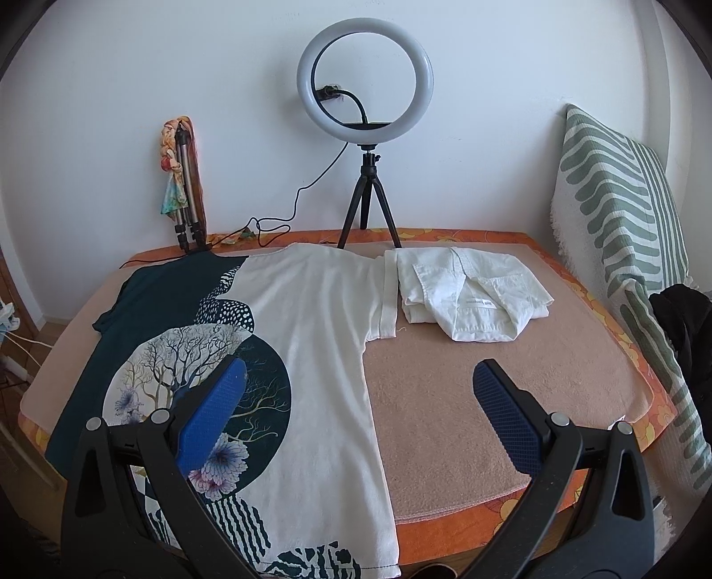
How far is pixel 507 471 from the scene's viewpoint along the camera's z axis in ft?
0.667

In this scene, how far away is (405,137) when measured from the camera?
0.642 m

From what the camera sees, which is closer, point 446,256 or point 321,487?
point 321,487

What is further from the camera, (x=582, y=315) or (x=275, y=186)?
(x=275, y=186)

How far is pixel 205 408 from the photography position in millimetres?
74

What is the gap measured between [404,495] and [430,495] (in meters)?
0.025

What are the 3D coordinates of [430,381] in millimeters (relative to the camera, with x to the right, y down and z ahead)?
(96, 118, 317)

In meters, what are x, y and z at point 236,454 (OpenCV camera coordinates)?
(-0.122, 0.177, 0.234)

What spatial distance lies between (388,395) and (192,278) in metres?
0.442

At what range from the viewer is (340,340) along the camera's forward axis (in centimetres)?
37.6

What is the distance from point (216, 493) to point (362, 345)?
26.1cm

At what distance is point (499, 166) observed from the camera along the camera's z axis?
690 millimetres

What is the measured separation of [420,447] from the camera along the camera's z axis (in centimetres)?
24.7

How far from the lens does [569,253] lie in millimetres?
592

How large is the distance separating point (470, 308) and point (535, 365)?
0.132 meters

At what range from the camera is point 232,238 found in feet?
2.140

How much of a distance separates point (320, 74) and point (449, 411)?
2.358 ft

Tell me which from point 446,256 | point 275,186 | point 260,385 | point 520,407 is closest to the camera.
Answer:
point 520,407

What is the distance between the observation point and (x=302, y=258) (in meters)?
0.552

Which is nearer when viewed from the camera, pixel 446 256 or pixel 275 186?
pixel 446 256

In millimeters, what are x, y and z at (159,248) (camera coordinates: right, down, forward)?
(-588, -113, 691)

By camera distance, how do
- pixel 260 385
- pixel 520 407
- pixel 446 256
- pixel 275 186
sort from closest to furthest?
1. pixel 520 407
2. pixel 260 385
3. pixel 446 256
4. pixel 275 186

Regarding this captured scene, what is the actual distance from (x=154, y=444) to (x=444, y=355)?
351 millimetres
